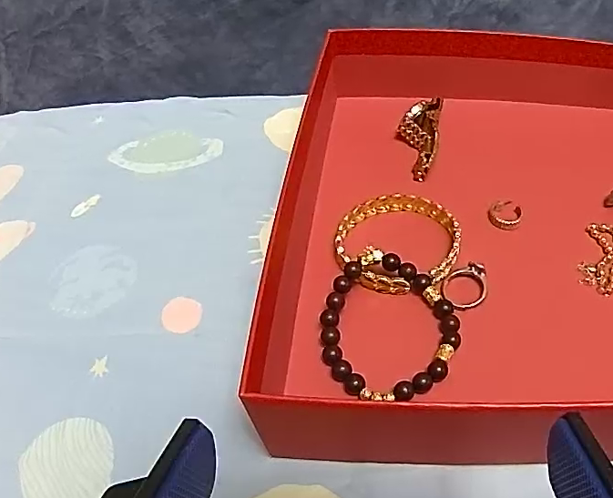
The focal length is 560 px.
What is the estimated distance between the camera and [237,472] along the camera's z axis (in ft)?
0.652

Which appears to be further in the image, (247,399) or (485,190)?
(485,190)

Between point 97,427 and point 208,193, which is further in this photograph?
point 208,193

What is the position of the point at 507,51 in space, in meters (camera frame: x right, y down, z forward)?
(0.118, -0.121, 0.311)

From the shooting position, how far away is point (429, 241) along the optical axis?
0.263m

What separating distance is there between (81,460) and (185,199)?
151mm

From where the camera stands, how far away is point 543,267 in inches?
9.66

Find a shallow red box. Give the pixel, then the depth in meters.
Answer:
[503,355], 0.217 meters

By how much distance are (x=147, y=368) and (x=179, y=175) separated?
5.03 inches

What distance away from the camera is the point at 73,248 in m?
0.293

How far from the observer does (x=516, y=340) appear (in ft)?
0.725

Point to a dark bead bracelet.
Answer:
(391, 329)

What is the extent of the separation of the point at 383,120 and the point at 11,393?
25.4 centimetres

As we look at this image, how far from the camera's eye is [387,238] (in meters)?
0.268

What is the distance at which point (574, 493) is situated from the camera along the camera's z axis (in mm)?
91

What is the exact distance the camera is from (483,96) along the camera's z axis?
1.098ft

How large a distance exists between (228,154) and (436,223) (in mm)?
132

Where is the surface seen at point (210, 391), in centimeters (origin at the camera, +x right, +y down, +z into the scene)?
(-4.0, 5.7, 22.4)

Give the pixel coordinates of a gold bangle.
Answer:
[400, 233]
